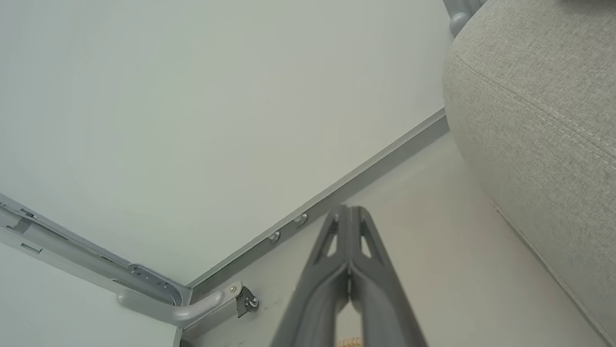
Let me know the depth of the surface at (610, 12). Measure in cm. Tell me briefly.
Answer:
The surface at (610, 12) has a depth from the camera of 20.9 cm.
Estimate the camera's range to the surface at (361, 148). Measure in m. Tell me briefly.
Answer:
The z-distance from the camera to the surface at (361, 148) is 0.744 m.
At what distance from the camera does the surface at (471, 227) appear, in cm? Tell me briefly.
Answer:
From the lens, the surface at (471, 227) is about 56.1 cm away.
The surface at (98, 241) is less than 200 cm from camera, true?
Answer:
Yes
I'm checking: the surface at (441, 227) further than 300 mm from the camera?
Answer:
Yes
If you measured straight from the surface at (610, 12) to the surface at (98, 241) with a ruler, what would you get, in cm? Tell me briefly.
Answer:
Measured in 3D, the distance from the surface at (610, 12) to the surface at (98, 241) is 99.2 cm.
